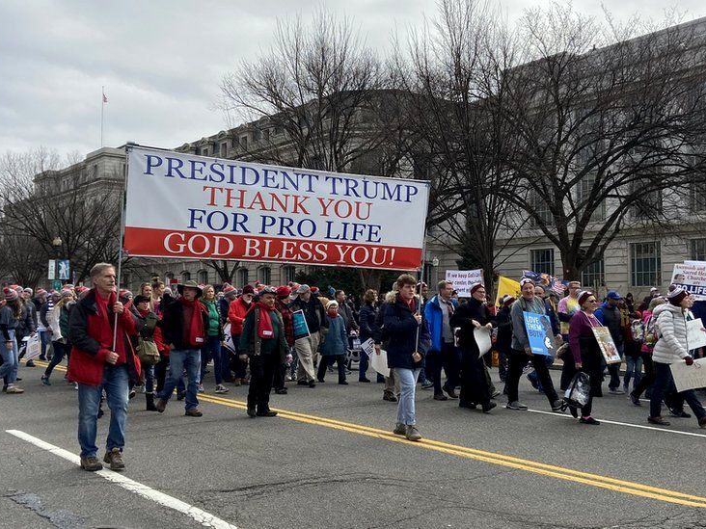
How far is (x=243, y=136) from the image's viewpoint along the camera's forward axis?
1566 inches

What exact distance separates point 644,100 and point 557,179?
3.59 meters

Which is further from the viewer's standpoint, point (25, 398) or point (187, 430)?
point (25, 398)

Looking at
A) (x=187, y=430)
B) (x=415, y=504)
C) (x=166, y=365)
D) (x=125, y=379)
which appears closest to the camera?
(x=415, y=504)

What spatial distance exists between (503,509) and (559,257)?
1616 inches

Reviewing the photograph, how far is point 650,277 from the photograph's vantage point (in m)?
40.2

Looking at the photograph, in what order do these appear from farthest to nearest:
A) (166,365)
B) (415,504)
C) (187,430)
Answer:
(166,365), (187,430), (415,504)

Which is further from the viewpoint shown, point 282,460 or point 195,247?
point 195,247

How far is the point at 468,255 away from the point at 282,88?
14.8 m

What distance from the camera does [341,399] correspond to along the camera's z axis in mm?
12124

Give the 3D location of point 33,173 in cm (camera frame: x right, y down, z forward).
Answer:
(-2118, -600, 5005)

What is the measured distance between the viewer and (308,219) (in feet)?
35.0

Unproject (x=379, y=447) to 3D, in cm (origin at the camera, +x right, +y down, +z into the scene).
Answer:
(28, 191, 790)

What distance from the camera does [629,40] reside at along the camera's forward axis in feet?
77.1

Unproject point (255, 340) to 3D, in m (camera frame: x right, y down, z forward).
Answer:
(-1.29, 1.00, 9.98)

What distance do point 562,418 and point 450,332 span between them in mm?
2443

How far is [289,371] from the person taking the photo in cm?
1596

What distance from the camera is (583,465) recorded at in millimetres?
7078

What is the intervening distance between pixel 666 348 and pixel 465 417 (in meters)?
2.74

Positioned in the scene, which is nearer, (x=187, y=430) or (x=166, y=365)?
(x=187, y=430)

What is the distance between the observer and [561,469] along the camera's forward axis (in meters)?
6.88

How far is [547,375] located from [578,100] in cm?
1576

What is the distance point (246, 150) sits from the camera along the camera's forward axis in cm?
3579
